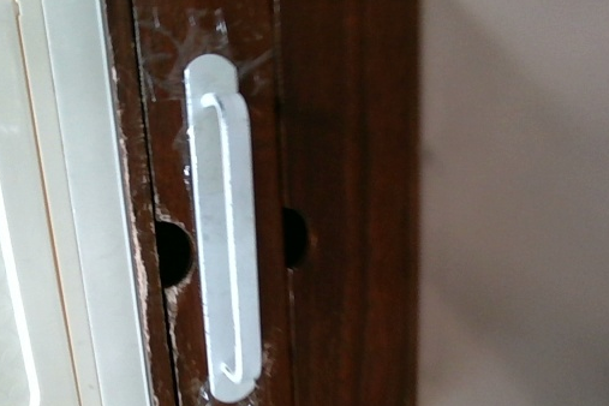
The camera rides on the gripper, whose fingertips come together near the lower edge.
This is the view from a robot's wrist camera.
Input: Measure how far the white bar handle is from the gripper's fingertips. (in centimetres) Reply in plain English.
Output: Measured at the fingertips, my distance to the white bar handle is 11.8 cm.
